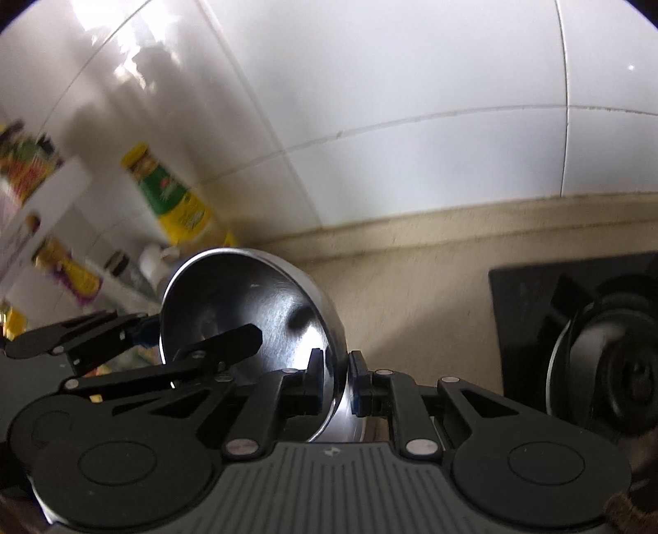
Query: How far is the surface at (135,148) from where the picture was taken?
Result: approx. 264 millimetres
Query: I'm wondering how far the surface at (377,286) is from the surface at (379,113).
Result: approx. 207 millimetres
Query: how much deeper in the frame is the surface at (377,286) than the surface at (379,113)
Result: approx. 114 millimetres
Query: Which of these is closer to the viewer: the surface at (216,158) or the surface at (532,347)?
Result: the surface at (532,347)
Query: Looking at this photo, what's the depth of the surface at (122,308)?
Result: approx. 266 millimetres
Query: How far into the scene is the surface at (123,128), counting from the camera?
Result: approx. 290 millimetres
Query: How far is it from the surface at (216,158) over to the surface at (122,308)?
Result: approx. 205 millimetres
